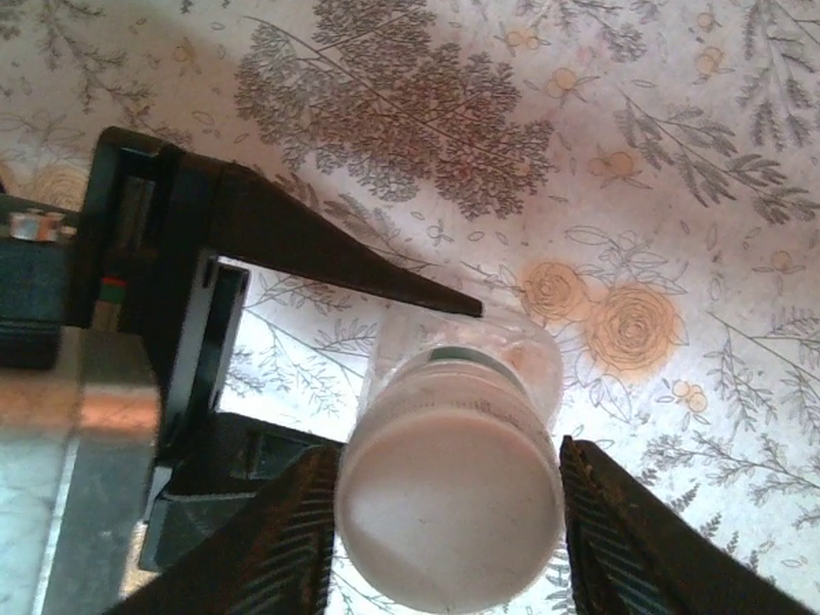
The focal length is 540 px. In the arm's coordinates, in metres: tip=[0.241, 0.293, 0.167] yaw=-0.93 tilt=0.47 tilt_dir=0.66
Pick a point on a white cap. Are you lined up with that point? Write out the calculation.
White cap: at (451, 507)
Spot straight below the gripper: (451, 469)
Offset right in the picture ≈ 0.000 m
Offset up in the picture ≈ -0.004 m
Picture right, in the arm's axes = (cos(yaw), sin(yaw)) = (cos(-0.93), sin(-0.93)) = (0.598, -0.802)
Picture up, in the arm's axes = (-sin(yaw), cos(yaw)) = (0.802, 0.598)
Move = offset right · picture right + offset up · picture up = 0.000 · (0.598, -0.802) + (-0.004) · (0.802, 0.598) = (-0.003, -0.002) m
Target = tip + move = (0.241, 0.293) + (-0.003, -0.002) = (0.238, 0.291) m
Distance to move = √((-0.003)² + (-0.002)²) = 0.004 m
Lined up (within 0.02 m)? 0.004 < 0.02, so yes
